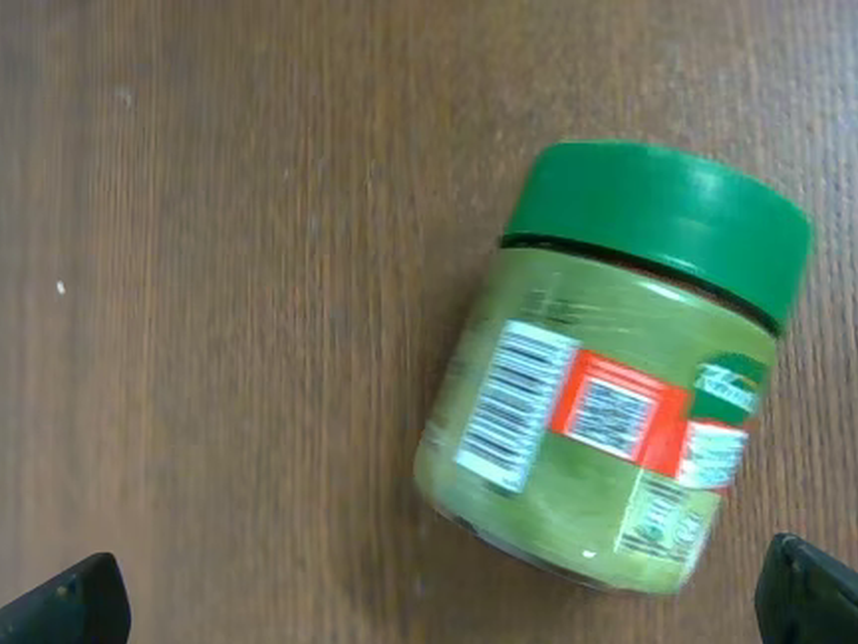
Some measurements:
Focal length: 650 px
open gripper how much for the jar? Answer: 62 mm
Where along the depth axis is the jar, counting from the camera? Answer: 120 mm
